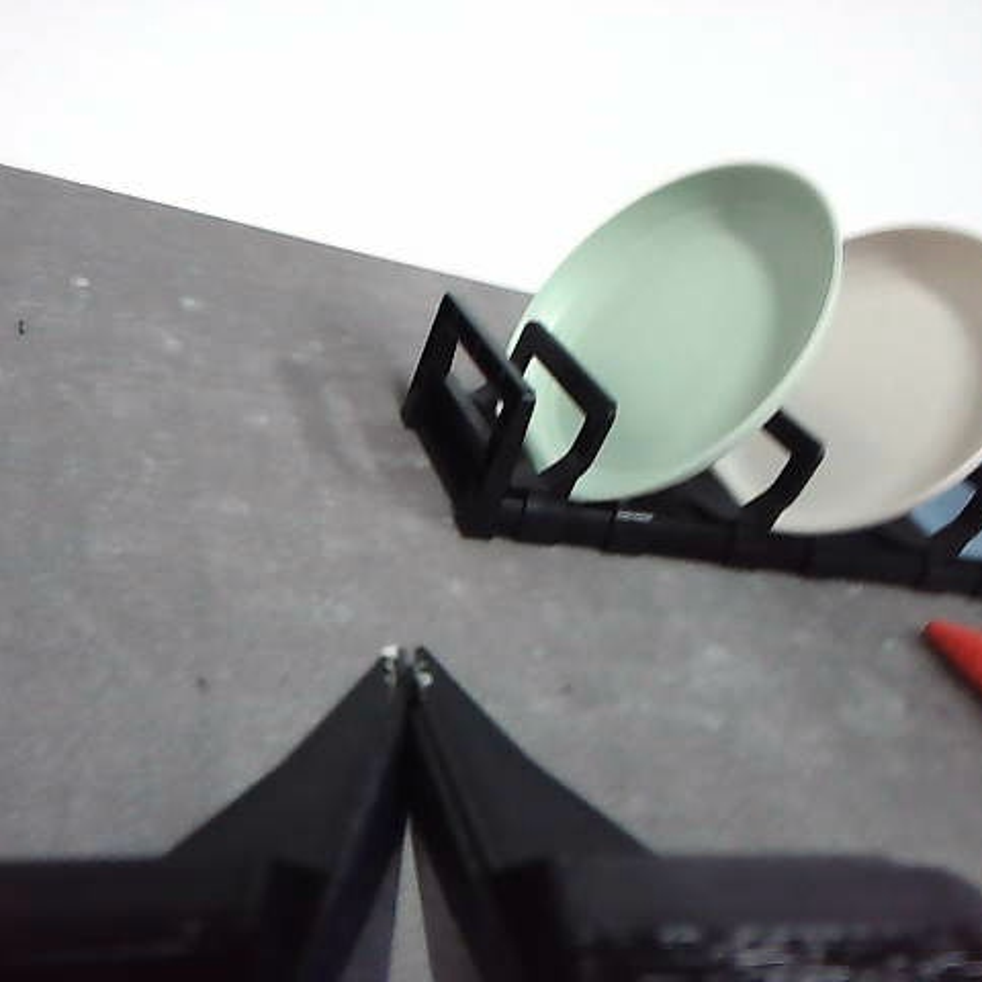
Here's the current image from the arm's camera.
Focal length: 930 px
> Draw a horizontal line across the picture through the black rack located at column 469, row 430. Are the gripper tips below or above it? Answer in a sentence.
In the picture, the gripper tips are below the black rack located at column 469, row 430.
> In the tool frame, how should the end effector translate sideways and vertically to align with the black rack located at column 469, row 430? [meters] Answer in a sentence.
It's 0.032 m right and 0.063 m down in the gripper's frame.
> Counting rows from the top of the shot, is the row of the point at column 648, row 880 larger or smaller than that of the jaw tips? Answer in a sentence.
The row number is larger for the point at column 648, row 880.
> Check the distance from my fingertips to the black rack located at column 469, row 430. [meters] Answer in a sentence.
The black rack located at column 469, row 430 is 0.343 m away.
